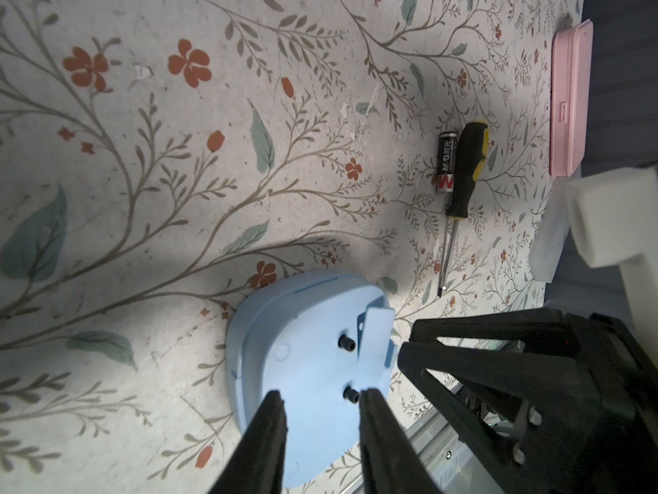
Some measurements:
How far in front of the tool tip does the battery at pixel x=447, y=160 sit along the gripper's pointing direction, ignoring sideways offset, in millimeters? About 176 millimeters, forward only.
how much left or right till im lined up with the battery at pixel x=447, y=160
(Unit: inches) Maybe 4.2 inches to the right.
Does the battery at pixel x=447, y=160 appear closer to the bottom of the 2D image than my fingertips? No.
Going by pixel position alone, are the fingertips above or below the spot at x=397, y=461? In the picture, the fingertips are above the spot at x=397, y=461.
